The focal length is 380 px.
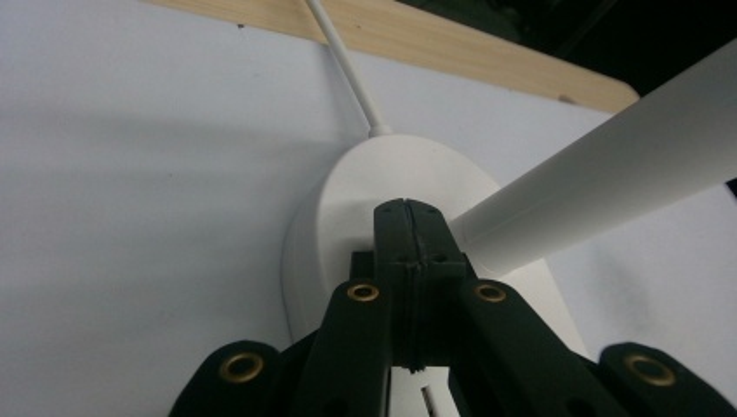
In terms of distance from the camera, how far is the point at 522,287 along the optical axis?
13.4 centimetres

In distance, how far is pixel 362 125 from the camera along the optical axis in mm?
176

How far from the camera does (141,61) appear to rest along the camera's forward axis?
0.133 m

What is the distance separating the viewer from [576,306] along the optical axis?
0.201 m

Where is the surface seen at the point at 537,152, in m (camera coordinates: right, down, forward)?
(0.115, -0.039, 0.256)

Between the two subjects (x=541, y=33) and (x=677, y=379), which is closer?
(x=677, y=379)

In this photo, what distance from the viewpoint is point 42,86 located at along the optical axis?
113mm

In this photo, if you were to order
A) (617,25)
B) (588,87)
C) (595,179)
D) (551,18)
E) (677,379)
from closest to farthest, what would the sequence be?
1. (677,379)
2. (595,179)
3. (588,87)
4. (617,25)
5. (551,18)

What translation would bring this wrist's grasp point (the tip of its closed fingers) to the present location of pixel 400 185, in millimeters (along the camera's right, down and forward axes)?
(1, -15, 13)

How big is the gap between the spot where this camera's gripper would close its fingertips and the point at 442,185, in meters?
0.034

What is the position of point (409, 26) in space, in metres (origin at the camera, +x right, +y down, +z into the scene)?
(0.031, -0.140, 0.289)

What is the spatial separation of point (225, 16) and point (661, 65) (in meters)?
1.216

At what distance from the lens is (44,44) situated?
11.9 cm

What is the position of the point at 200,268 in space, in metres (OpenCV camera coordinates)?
(-0.050, 0.018, 0.112)

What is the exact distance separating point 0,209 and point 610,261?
29.0cm

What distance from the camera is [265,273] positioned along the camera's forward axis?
4.78 inches

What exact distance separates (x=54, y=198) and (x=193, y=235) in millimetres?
36

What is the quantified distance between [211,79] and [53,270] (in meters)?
0.085

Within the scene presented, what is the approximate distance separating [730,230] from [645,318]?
261 mm

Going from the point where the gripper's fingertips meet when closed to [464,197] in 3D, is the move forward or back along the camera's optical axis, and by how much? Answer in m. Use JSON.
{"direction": "forward", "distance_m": 0.028}

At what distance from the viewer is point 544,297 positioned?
13.9cm

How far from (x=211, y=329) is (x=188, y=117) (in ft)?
0.243

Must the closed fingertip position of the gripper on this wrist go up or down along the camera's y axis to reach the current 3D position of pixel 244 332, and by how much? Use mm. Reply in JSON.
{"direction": "down", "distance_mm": 29}

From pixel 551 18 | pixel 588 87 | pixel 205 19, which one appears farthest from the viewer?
pixel 551 18

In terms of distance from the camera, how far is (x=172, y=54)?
0.141m

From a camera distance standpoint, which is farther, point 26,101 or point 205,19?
point 205,19
